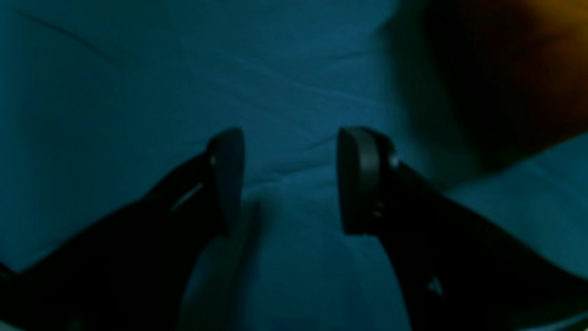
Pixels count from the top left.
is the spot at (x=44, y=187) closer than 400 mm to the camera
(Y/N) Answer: Y
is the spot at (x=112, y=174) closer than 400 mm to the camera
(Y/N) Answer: Y
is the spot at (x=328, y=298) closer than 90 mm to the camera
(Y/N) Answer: N
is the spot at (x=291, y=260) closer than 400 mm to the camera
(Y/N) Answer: Y
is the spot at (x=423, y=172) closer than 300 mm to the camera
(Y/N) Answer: Y
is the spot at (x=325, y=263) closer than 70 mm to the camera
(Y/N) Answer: N
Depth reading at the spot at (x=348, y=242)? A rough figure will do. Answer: Around 164 mm.
